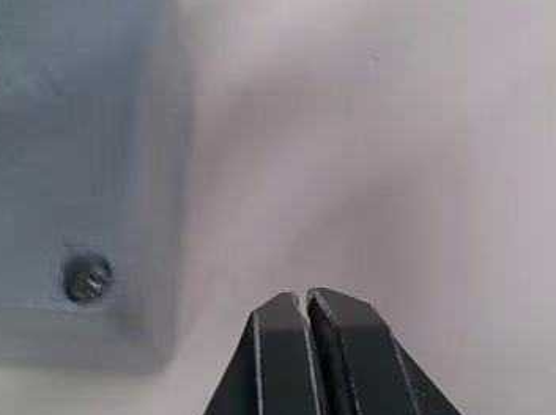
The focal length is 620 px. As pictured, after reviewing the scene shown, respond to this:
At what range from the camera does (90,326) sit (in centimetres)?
9.7

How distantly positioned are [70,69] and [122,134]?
0.051 feet

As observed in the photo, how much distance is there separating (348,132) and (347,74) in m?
0.018

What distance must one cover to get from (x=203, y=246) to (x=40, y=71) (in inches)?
2.28

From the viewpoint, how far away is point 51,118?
0.103 meters

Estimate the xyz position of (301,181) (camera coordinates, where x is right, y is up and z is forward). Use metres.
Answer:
(0.005, 0.006, 0.157)

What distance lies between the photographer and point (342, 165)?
16.0 cm

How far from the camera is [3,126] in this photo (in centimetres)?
10.1

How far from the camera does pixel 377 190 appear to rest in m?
0.157

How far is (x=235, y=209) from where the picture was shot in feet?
0.502

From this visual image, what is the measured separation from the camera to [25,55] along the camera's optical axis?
0.107 meters

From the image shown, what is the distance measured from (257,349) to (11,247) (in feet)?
0.148

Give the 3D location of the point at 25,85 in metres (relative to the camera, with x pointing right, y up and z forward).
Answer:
(-0.043, 0.021, 0.105)

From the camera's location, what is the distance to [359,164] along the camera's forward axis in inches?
6.31

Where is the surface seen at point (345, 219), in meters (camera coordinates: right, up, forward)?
(0.016, -0.003, 0.153)

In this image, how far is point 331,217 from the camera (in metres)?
0.153
